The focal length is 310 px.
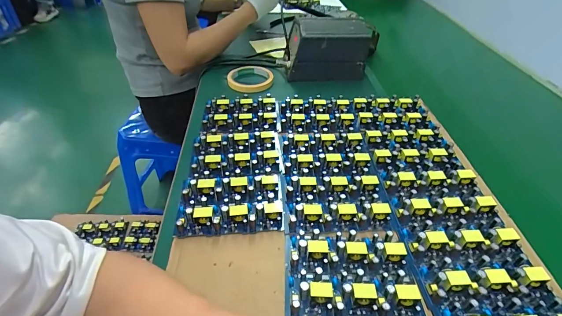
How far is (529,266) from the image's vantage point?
0.328 m

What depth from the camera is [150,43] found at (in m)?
0.764

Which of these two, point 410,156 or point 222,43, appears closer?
point 410,156

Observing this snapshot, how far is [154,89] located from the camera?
841 mm

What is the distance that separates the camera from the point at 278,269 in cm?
34.3

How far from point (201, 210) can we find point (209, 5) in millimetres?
792

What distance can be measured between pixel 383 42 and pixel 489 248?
1.348 metres

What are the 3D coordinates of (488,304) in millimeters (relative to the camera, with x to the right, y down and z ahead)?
(204, 144, 309)

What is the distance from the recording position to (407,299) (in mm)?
302

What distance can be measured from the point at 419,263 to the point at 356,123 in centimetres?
25.3

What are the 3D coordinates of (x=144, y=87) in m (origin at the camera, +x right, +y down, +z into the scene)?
(-0.366, -0.190, 0.843)

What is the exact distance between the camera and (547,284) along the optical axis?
0.318 m

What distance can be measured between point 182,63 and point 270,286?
2.251 feet

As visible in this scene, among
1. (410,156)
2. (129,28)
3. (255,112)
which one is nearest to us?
(410,156)

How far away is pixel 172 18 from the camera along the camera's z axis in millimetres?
700

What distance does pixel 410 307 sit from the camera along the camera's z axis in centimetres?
30.2

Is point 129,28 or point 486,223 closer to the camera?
point 486,223

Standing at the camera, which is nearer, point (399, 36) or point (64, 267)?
point (64, 267)

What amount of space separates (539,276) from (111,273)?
0.416 m

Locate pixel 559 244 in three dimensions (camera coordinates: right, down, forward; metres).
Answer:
(0.625, 0.194, 0.705)

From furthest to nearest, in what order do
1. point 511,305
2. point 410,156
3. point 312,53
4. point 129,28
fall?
point 129,28 → point 312,53 → point 410,156 → point 511,305

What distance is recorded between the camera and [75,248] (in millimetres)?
283

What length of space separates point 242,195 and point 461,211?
10.84 inches
